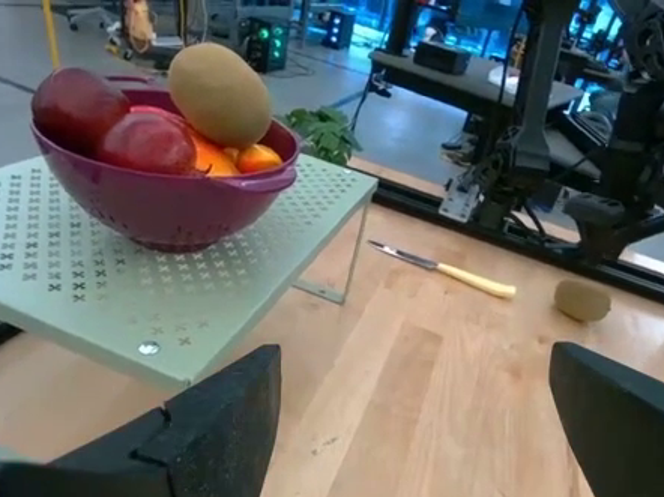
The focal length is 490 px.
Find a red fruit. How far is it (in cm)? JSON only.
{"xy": [146, 144], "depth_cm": 24.0}
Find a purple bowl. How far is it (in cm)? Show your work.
Pixel: (176, 212)
Opposite edges: (65, 187), (288, 186)
Size in the image = √((288 − 65)² + (187 − 186)²) = 223 px
Physical size ≈ 11.8 cm
Depth = focal length × physical size ÷ size in the image = 490 × 11.8 ÷ 223 = 25.9 cm
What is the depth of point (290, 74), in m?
5.070
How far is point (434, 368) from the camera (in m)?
0.508
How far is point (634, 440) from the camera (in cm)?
7.7
